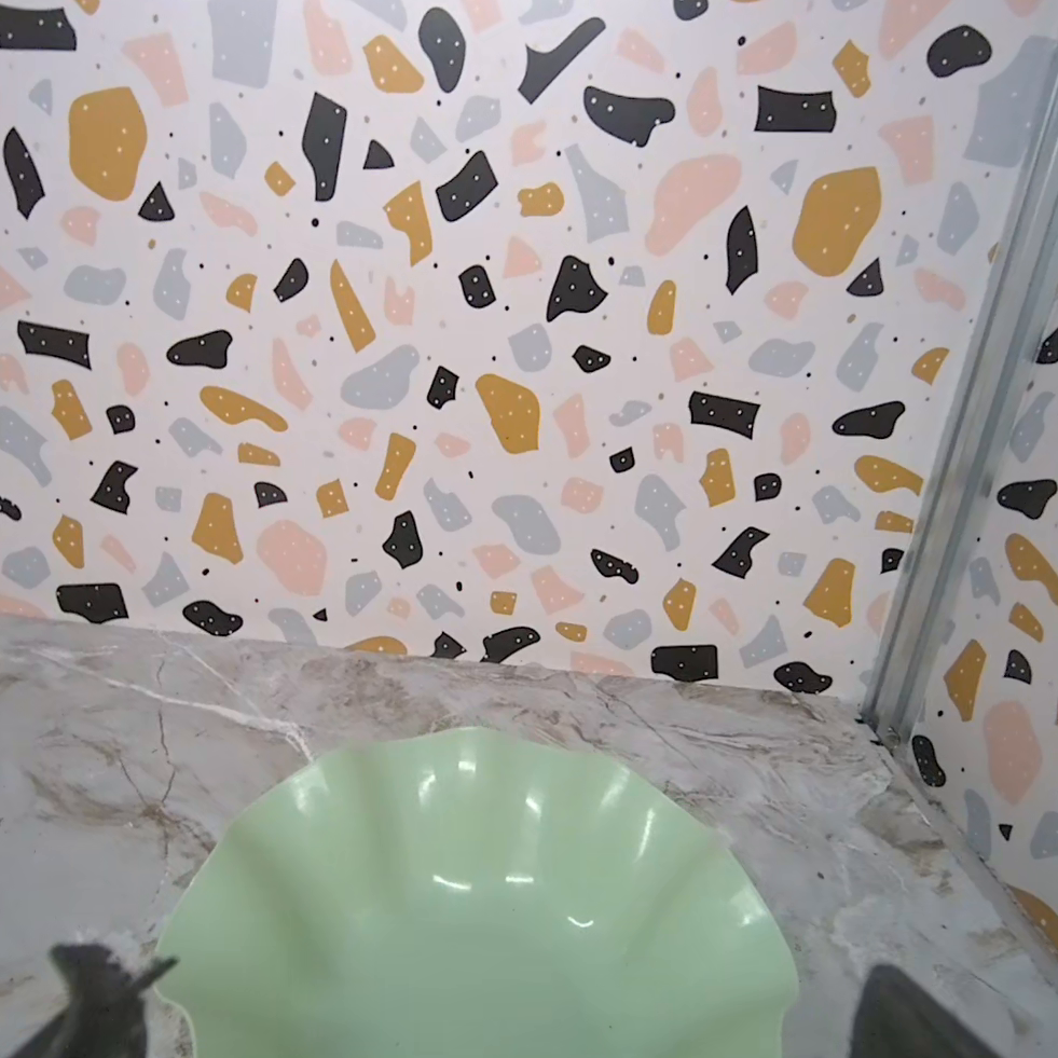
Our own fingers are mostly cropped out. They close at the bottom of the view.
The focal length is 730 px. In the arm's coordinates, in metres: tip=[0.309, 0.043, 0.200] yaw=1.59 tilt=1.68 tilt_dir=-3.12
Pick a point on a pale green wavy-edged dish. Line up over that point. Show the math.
Pale green wavy-edged dish: pixel (469, 904)
Spot straight below the gripper: below the picture
Error right in the picture ≈ -0.007 m
Error up in the picture ≈ 0.203 m
Picture right, in the arm's axes = (cos(yaw), sin(yaw)) = (cos(1.59), sin(1.59)) = (-0.019, 1.000)
Picture up, in the arm's axes = (-sin(yaw), cos(yaw)) = (-1.000, -0.019)
Move = error right × picture right + error up × picture up = -0.007 × (-0.019, 1.000) + 0.203 × (-1.000, -0.019) = (-0.203, -0.011) m
New position = tip + move = (0.309, 0.043) + (-0.203, -0.011) = (0.106, 0.032) m
Length of the move = √((-0.203)² + (-0.011)²) = 0.203 m
Lined up already (within 0.02 m)? 0.203 ≥ 0.02, so no
